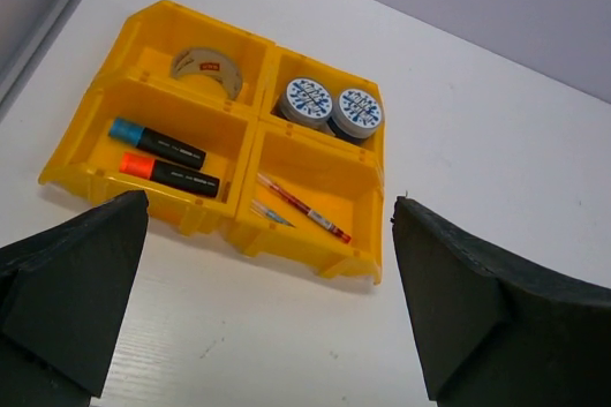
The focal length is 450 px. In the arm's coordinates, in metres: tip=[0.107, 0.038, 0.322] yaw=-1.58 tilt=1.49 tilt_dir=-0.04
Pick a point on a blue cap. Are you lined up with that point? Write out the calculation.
Blue cap: at (122, 130)
Going straight down, the gripper lands at: (149, 361)
Offset right in the picture ≈ -0.069 m
Offset up in the picture ≈ 0.218 m
Picture right, in the arm's axes = (cos(yaw), sin(yaw)) = (cos(-1.58), sin(-1.58)) = (-0.009, -1.000)
Picture up, in the arm's axes = (-sin(yaw), cos(yaw)) = (1.000, -0.009)
Move = offset right × picture right + offset up × picture up = -0.069 × (-0.009, -1.000) + 0.218 × (1.000, -0.009) = (0.219, 0.067) m
Target = tip + move = (0.107, 0.038) + (0.219, 0.067) = (0.326, 0.105) m
Distance to move = √(0.219² + 0.067²) = 0.229 m
Lined up (within 0.02 m)? 0.229 ≥ 0.02, so no
